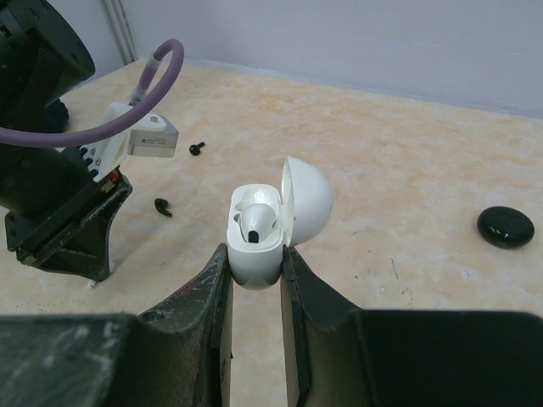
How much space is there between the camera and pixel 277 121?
0.55 m

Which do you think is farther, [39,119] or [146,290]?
[146,290]

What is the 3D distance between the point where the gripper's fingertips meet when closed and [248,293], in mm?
175

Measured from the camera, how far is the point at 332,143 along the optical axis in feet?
1.60

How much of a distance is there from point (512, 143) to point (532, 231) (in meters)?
0.20

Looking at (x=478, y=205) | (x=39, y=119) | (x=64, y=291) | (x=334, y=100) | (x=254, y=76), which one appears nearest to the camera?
(x=39, y=119)

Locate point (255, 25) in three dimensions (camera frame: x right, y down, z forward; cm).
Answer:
(-3.1, -35.9, 65.6)

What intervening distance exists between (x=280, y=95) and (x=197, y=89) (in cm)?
17.5

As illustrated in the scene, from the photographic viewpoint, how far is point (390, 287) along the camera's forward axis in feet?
1.00

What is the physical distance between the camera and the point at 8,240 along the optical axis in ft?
0.83

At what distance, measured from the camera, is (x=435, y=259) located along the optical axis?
32.4cm

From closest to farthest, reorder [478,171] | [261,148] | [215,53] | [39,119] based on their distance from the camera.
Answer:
[39,119]
[478,171]
[261,148]
[215,53]

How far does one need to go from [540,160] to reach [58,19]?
0.53 meters

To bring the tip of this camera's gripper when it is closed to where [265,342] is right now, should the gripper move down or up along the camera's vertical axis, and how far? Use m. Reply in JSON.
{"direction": "down", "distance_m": 0.093}

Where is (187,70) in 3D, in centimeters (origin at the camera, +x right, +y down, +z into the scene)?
(-19.1, -30.7, 74.9)

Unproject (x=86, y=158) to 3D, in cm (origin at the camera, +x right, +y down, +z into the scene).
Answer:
(-14.6, -3.7, 26.0)

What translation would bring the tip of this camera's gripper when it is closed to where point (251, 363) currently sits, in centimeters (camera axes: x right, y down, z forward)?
(-1.2, 10.5, 11.5)

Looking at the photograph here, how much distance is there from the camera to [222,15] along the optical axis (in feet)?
2.23

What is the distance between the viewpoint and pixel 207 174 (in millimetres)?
454

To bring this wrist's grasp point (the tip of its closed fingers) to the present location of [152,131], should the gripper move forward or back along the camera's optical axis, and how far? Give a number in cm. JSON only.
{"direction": "forward", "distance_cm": 11.5}

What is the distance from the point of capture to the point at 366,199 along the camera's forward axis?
39.4 cm

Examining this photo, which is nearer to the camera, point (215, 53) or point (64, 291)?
point (64, 291)

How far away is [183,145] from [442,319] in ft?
1.69

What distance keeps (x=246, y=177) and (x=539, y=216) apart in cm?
33.8

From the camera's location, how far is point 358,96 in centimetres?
59.4

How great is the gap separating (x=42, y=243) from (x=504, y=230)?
0.41 m

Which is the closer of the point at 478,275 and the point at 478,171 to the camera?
the point at 478,275
